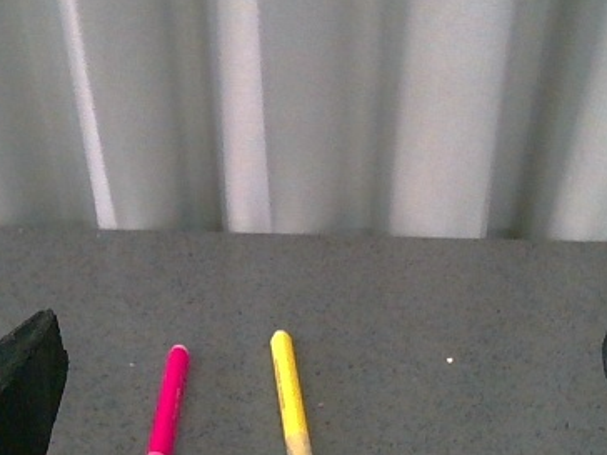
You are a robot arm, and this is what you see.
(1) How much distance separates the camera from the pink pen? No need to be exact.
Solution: 43 cm.
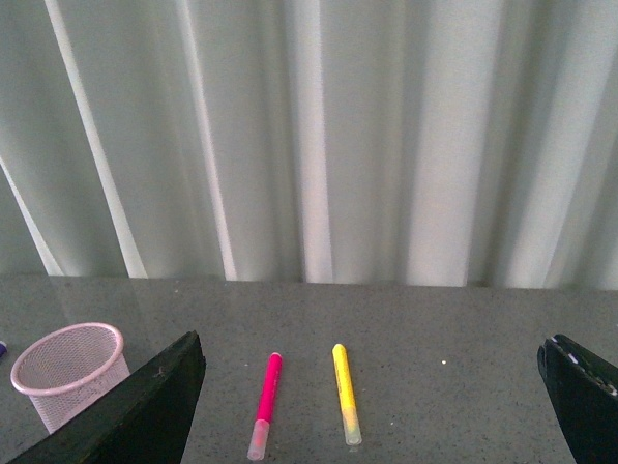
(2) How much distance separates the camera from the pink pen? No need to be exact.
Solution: 43 cm.
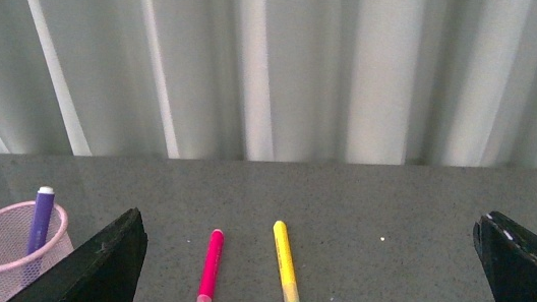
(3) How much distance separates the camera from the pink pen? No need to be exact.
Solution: 43 cm.
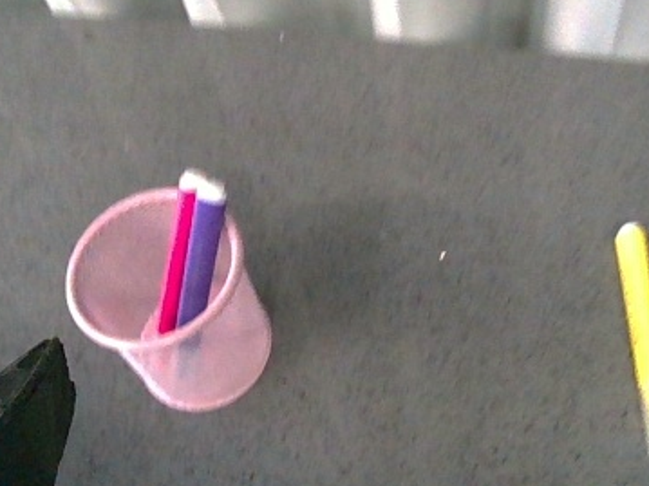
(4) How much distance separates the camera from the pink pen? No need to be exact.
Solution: 36 cm.
